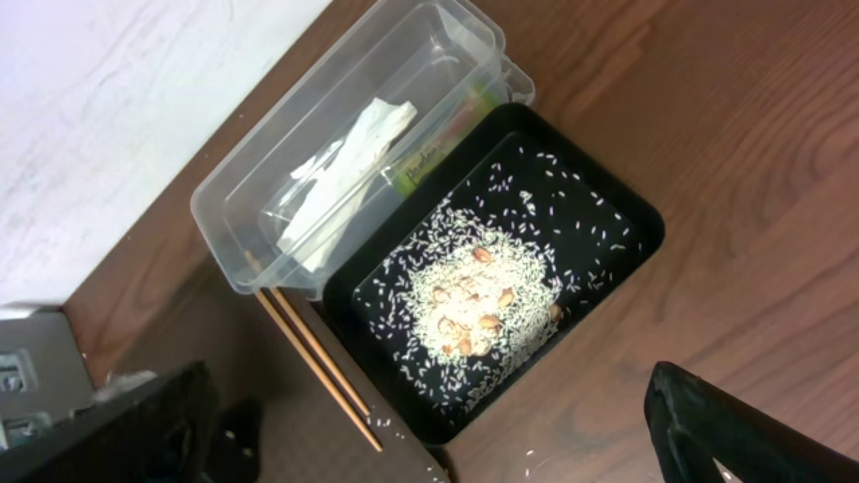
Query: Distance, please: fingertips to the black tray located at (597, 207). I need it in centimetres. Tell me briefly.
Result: Something like 33.6 cm.
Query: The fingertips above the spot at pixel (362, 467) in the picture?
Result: Yes.
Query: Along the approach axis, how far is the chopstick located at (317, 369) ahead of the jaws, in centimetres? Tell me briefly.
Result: Estimated 28.1 cm.
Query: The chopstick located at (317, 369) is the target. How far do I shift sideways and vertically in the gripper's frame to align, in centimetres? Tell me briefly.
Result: The gripper should go 11.4 cm left and 23.8 cm down.
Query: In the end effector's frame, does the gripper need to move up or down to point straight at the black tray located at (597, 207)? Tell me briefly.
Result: Move down.
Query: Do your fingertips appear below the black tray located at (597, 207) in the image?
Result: Yes.
